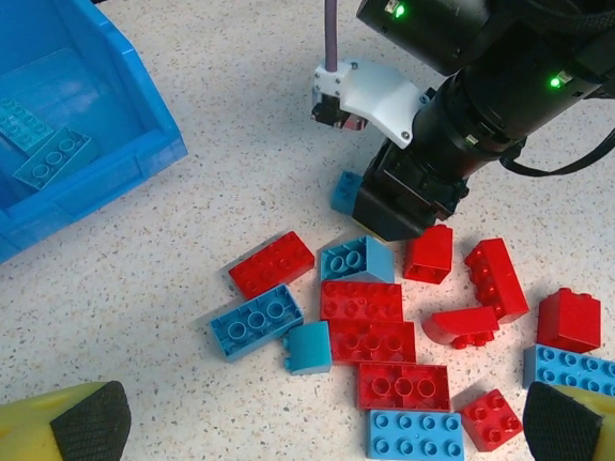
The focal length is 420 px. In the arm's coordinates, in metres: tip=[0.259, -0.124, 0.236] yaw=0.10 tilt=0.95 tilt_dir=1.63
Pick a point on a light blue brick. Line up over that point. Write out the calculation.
Light blue brick: at (400, 434)
Spot straight below the gripper: (308, 447)
Gap right in the image ~ 0.062 m
Gap up in the image ~ 0.008 m
Image right, in the arm's axes = (cos(yaw), sin(yaw)) = (cos(0.10), sin(0.10)) = (0.995, 0.100)
Image up, in the arm's axes = (-sin(yaw), cos(yaw)) = (-0.100, 0.995)
Move = gap right * image right + gap up * image up = 0.062 * (0.995, 0.100) + 0.008 * (-0.100, 0.995) = (0.061, 0.014) m
New position = tip + move = (0.259, -0.124) + (0.061, 0.014) = (0.320, -0.110) m
Distance to move = sqrt(0.061**2 + 0.014**2) = 0.063 m
Lined up to begin with (within 0.02 m)? 0.063 >= 0.02, so no
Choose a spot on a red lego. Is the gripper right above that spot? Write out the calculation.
Red lego: at (286, 259)
Spot straight below the gripper: (308, 447)
Gap right in the image ~ -0.022 m
Gap up in the image ~ 0.136 m
Image right, in the arm's axes = (cos(yaw), sin(yaw)) = (cos(0.10), sin(0.10)) = (0.995, 0.100)
Image up, in the arm's axes = (-sin(yaw), cos(yaw)) = (-0.100, 0.995)
Move = gap right * image right + gap up * image up = -0.022 * (0.995, 0.100) + 0.136 * (-0.100, 0.995) = (-0.035, 0.133) m
New position = tip + move = (0.259, -0.124) + (-0.035, 0.133) = (0.224, 0.009) m
Distance to move = sqrt((-0.035)**2 + 0.133**2) = 0.138 m
Lined up (within 0.02 m)? 0.138 >= 0.02, so no
